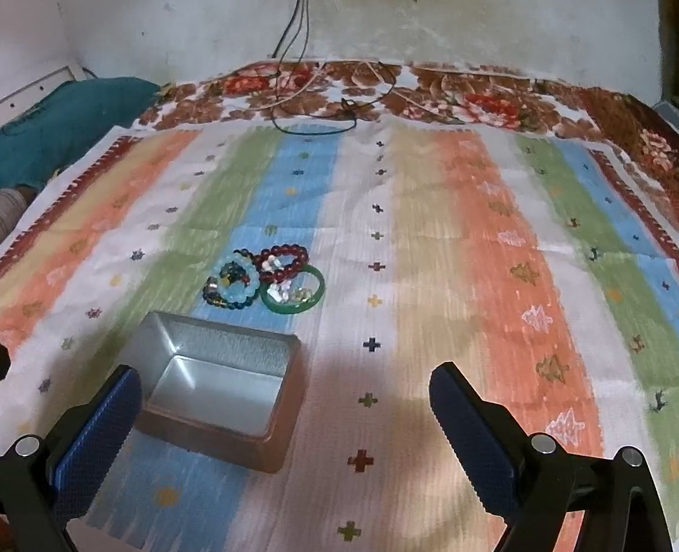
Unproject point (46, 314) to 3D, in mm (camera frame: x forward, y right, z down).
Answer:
(358, -377, 53)

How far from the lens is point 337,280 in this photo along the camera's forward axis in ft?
1.335

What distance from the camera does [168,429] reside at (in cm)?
23.6

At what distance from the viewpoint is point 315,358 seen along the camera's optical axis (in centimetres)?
33.3

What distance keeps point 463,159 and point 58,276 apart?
713mm

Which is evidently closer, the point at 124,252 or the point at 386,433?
the point at 386,433

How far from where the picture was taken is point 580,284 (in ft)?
1.289

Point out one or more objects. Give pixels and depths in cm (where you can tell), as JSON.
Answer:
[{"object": "tin", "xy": [222, 388], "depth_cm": 30.5}, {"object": "bracelets", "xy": [266, 278]}, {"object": "smooth solid green bangle", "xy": [296, 293]}]

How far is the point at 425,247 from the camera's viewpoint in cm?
44.1

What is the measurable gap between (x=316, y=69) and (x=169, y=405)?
0.967 meters

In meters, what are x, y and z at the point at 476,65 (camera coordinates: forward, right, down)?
(0.882, 0.421, -0.606)

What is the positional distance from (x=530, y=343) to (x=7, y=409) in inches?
22.23

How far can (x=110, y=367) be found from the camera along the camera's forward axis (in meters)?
0.309

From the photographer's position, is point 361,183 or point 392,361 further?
point 361,183

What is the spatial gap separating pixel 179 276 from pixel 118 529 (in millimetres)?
305

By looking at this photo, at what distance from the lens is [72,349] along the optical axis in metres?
0.320

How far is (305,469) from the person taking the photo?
9.88 inches
